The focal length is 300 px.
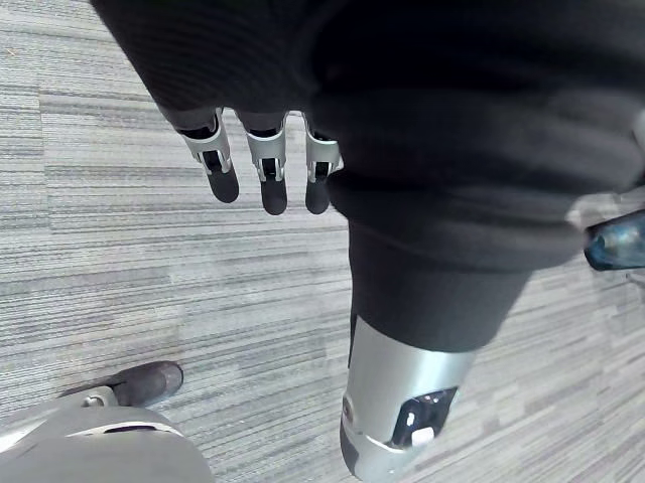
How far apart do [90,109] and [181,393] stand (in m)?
0.511

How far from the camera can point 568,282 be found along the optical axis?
105.2 cm

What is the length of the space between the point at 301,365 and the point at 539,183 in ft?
2.007

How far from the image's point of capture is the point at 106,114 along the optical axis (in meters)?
0.532

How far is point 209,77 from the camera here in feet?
0.227

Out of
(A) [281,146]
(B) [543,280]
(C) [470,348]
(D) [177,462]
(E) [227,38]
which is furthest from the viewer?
(B) [543,280]

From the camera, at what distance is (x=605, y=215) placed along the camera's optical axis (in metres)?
1.255

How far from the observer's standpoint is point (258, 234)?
0.611 meters

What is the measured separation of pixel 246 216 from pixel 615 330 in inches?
54.81

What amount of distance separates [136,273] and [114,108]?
0.968 feet

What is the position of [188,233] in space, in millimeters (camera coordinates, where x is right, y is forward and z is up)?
(-257, 558, 30)

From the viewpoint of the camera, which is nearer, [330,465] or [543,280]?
[330,465]

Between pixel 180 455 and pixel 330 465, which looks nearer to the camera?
pixel 180 455

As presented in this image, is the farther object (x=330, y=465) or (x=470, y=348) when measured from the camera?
(x=330, y=465)

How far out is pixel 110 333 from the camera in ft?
1.607

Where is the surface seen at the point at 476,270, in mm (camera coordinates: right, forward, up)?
(32, 66, -4)

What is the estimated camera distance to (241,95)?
7.2 cm

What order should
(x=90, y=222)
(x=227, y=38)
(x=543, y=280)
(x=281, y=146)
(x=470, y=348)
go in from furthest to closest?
(x=543, y=280)
(x=90, y=222)
(x=281, y=146)
(x=470, y=348)
(x=227, y=38)

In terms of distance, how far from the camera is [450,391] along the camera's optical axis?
0.308 ft

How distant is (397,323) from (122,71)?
27.64 inches

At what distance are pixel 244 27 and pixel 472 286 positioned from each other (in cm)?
7.0

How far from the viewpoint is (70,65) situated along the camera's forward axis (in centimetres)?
51.9

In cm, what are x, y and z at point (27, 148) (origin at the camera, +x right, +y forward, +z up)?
(-47.9, 48.1, 16.1)
